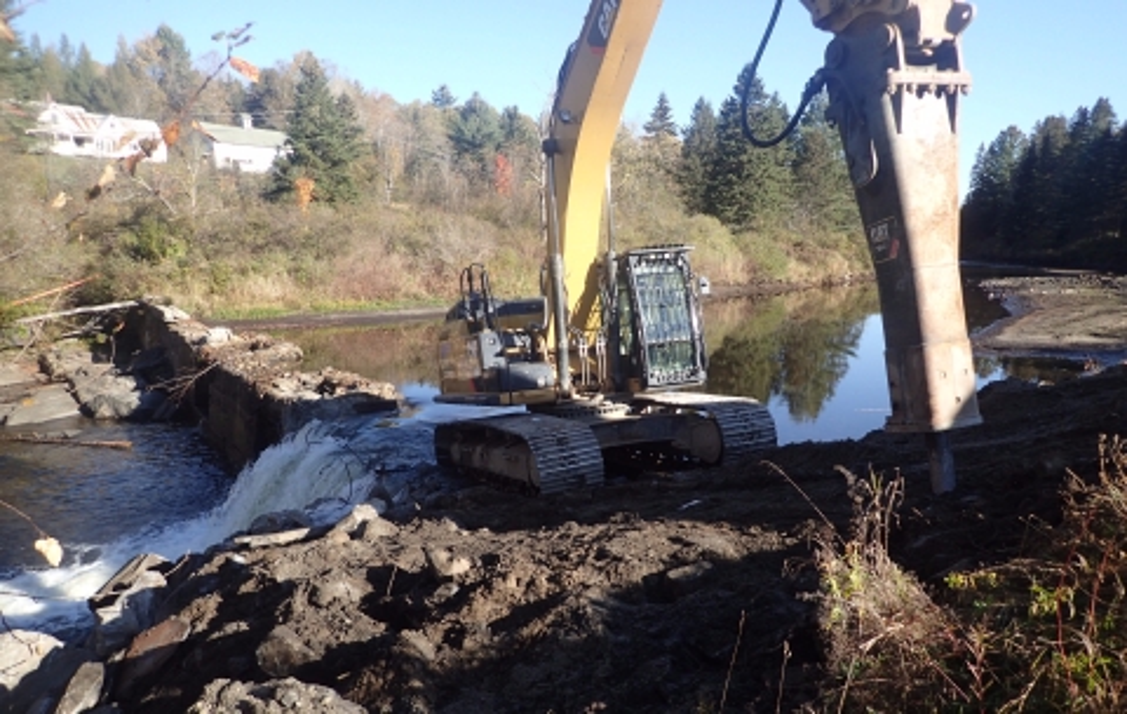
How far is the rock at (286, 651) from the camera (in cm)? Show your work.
Endpoints: (265, 637), (298, 671)
True span: about 22.3 cm
Apparent span = sqrt((298 - 265)^2 + (671 - 637)^2) = 47 px
Focal length: about 900 px
Distance from the camera = focal length * true span / apparent span = 900 * 22.3 / 47 = 427.0 cm
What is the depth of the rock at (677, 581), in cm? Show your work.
Endpoints: (644, 589), (713, 567)
True span: about 34.4 cm
Apparent span = sqrt((713 - 644)^2 + (589 - 567)^2) = 72 px
Distance from the camera = focal length * true span / apparent span = 900 * 34.4 / 72 = 430.0 cm
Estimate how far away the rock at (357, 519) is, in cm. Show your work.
Endpoints: (330, 534), (379, 504)
True span: about 42.7 cm
Apparent span = sqrt((379 - 330)^2 + (534 - 504)^2) = 57 px
Distance from the camera = focal length * true span / apparent span = 900 * 42.7 / 57 = 674.2 cm
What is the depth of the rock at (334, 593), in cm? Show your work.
Endpoints: (310, 600), (366, 592)
True span: about 29.7 cm
Apparent span = sqrt((366 - 310)^2 + (600 - 592)^2) = 57 px
Distance from the camera = focal length * true span / apparent span = 900 * 29.7 / 57 = 468.9 cm
